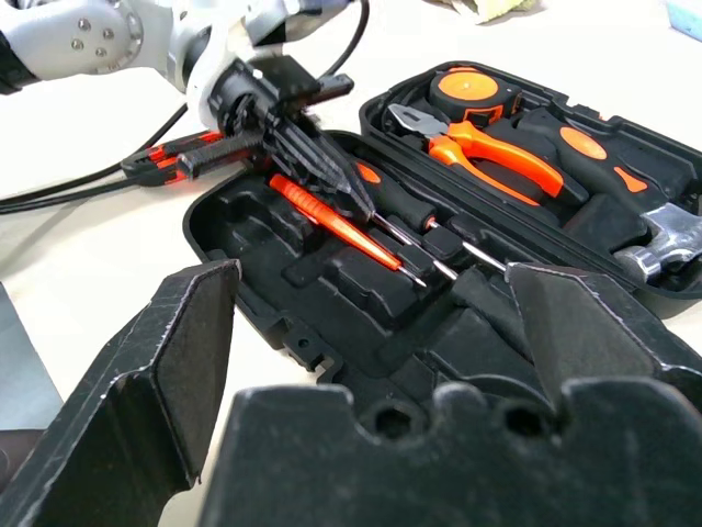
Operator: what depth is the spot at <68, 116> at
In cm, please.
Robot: roughly 37.7 centimetres
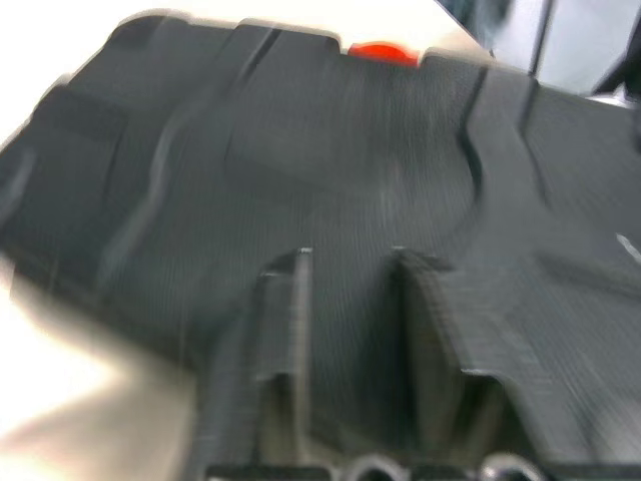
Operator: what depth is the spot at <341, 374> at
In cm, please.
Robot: roughly 8.6 centimetres
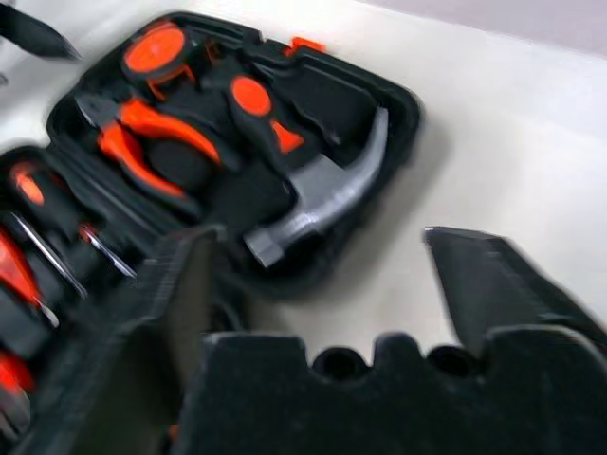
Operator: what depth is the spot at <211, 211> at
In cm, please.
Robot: roughly 21.3 centimetres
